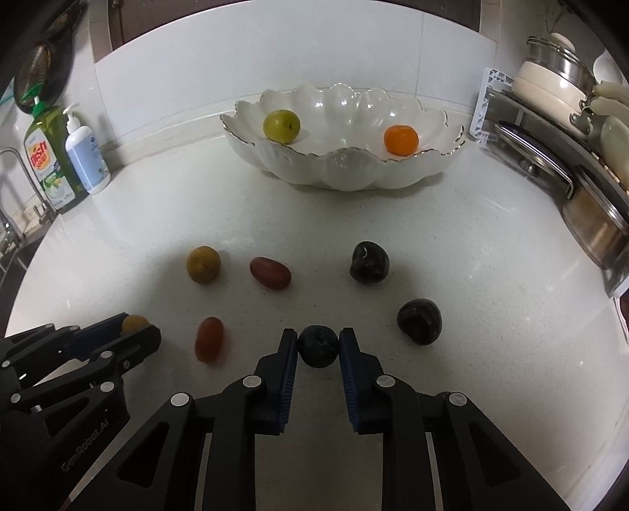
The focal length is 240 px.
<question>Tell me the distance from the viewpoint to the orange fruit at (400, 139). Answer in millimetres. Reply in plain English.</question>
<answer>From the viewpoint of this photo, the orange fruit at (400, 139) is 252 millimetres away.</answer>
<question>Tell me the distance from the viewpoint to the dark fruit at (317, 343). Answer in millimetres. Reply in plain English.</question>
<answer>From the viewpoint of this photo, the dark fruit at (317, 343) is 115 millimetres away.</answer>
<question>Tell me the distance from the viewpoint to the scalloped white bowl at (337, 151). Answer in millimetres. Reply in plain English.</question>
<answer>From the viewpoint of this photo, the scalloped white bowl at (337, 151) is 151 millimetres away.</answer>
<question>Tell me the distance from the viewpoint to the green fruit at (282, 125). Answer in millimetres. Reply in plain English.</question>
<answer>From the viewpoint of this photo, the green fruit at (282, 125) is 261 millimetres away.</answer>
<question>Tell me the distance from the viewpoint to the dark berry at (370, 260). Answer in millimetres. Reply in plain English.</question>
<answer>From the viewpoint of this photo, the dark berry at (370, 260) is 157 millimetres away.</answer>
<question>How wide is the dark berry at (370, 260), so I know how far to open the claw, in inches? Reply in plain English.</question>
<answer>The breadth of the dark berry at (370, 260) is about 1.0 inches.</answer>
